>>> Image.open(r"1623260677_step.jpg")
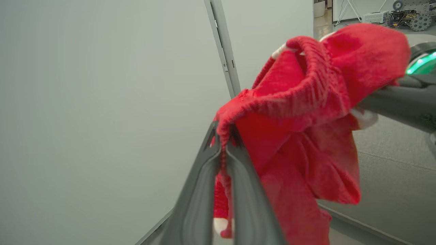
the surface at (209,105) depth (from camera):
28.3 inches
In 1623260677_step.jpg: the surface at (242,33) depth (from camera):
30.4 inches
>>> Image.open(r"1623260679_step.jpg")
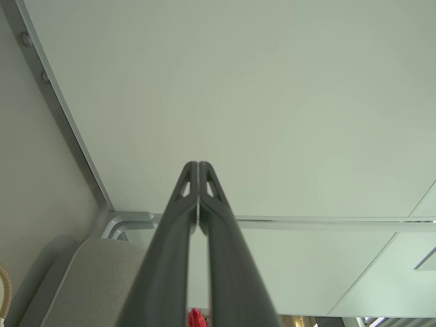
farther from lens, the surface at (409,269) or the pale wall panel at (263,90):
the surface at (409,269)
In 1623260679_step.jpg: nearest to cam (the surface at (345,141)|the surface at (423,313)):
the surface at (345,141)
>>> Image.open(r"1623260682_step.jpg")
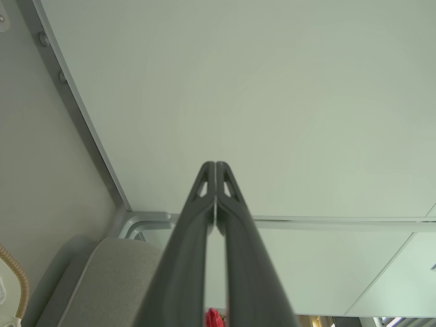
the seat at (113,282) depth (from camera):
22.1 inches
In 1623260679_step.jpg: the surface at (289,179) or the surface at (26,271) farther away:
the surface at (289,179)
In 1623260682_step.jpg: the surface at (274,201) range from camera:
32.1 inches
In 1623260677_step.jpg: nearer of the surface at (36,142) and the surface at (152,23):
the surface at (36,142)
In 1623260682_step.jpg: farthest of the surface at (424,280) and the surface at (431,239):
the surface at (424,280)
